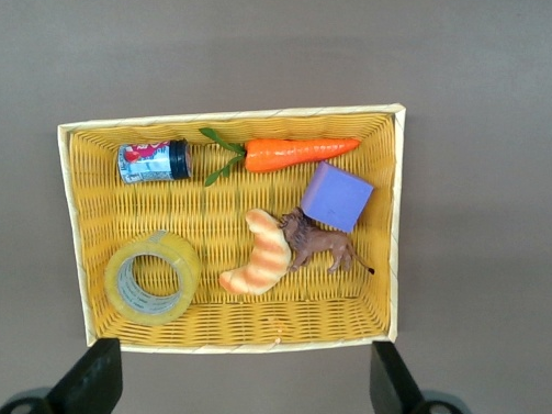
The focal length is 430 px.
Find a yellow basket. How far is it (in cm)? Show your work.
Location: (315, 309)
Edges: (74, 241), (397, 224)
Size in the image = √((397 - 74)² + (241 - 224)²) = 323 px
Physical size ≈ 38.0 cm
Depth = focal length · physical size / size in the image = 430 · 38.0 / 323 = 50.6 cm
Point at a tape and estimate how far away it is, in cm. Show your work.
Location: (145, 309)
Edges: (108, 298), (200, 262)
Size in the image = √((200 - 108)² + (298 - 262)²) = 99 px
Physical size ≈ 11.9 cm
Depth = focal length · physical size / size in the image = 430 · 11.9 / 99 = 51.7 cm
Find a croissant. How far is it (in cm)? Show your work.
Location: (271, 254)
Edges: (245, 292), (276, 219)
Size in the image = √((276 - 245)² + (292 - 219)²) = 79 px
Physical size ≈ 10.2 cm
Depth = focal length · physical size / size in the image = 430 · 10.2 / 79 = 55.5 cm
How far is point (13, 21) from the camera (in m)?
0.511
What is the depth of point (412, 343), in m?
0.587
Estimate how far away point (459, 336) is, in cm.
58.5
